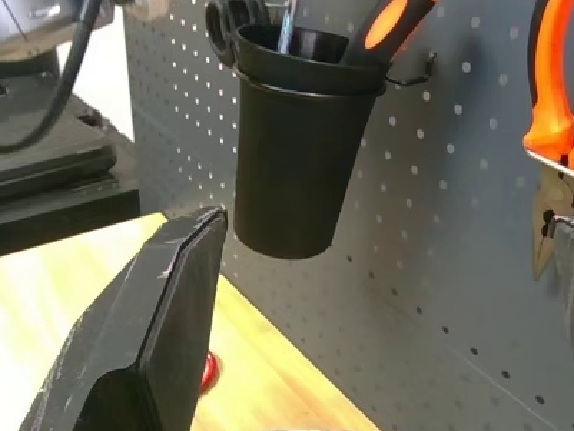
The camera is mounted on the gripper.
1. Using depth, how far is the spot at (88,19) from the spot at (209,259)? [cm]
~17 centimetres.
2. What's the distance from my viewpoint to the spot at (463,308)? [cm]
~35 centimetres.
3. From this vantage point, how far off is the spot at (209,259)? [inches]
~5 inches.
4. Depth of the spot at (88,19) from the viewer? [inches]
~10 inches.
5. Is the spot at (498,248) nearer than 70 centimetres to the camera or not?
Yep.
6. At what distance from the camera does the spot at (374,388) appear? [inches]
~18 inches.
